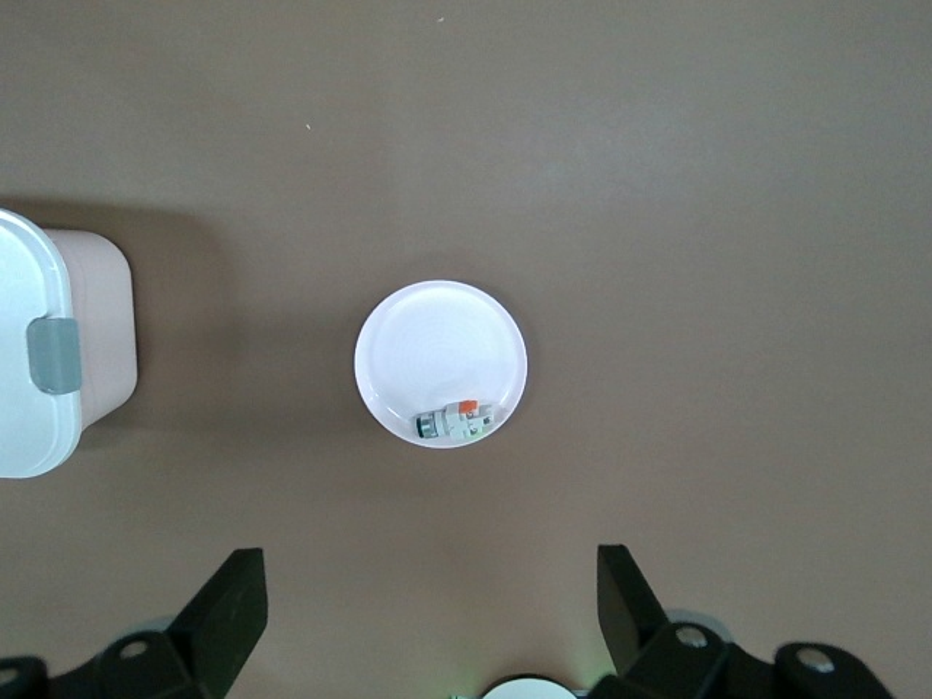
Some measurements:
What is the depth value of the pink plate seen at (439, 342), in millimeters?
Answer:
604
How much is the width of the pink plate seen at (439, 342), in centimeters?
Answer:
18.3
